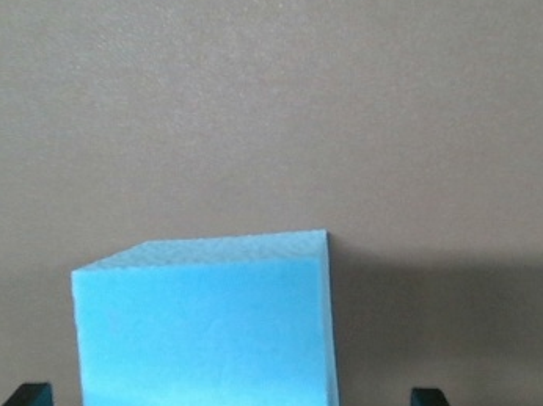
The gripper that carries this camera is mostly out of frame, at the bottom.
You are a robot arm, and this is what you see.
Give the up/down error between the gripper's forward axis and the blue block, measured in the wrist camera view.
(1) up 23 millimeters
(2) down 23 millimeters
1
Determine the left-right offset of the blue block from the fingertips. Report lengths in mm.
left 5 millimeters
